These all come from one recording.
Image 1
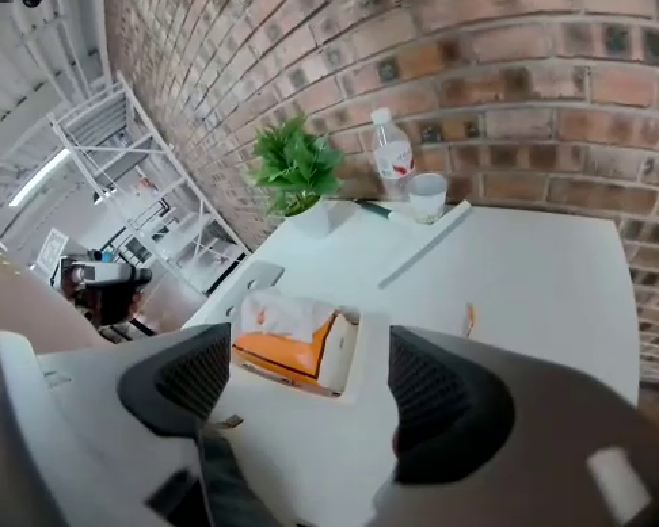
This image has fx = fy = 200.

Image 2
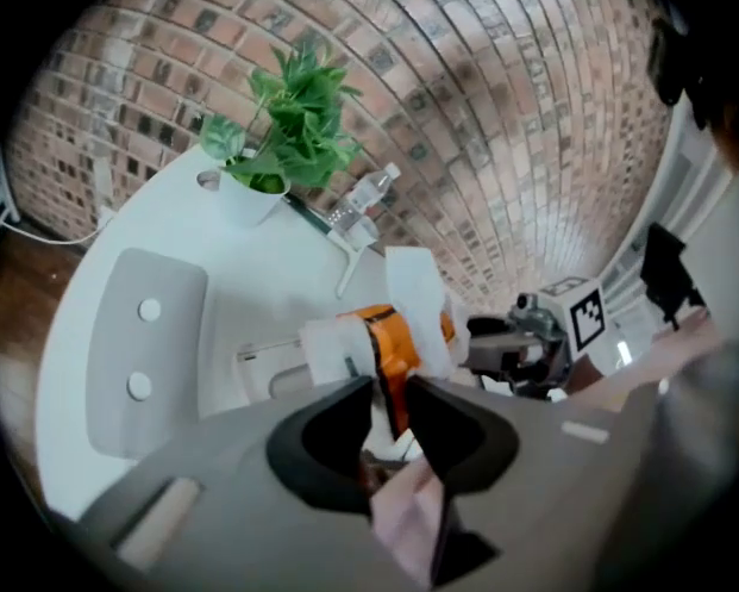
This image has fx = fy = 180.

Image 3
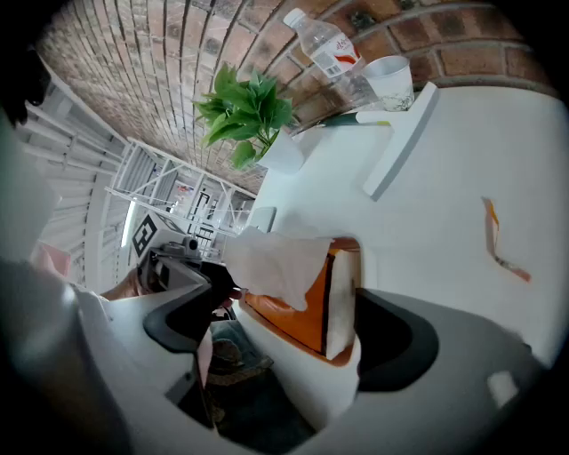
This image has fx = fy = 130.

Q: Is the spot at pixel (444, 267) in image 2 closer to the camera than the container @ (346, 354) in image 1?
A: No
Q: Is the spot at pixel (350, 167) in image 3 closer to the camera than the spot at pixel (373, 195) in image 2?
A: Yes
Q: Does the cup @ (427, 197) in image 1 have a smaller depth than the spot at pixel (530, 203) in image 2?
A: Yes
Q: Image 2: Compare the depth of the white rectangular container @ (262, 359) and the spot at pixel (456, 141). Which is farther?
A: spot at pixel (456, 141)
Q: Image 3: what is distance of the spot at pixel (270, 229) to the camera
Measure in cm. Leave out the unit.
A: 33
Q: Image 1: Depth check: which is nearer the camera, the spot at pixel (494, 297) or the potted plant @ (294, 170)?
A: spot at pixel (494, 297)
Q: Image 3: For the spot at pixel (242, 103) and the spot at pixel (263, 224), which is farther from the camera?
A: spot at pixel (263, 224)
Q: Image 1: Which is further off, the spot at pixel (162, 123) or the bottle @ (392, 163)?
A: spot at pixel (162, 123)
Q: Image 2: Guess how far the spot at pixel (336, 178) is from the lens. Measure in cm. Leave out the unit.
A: 36
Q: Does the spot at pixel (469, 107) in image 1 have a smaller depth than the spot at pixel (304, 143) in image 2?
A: No
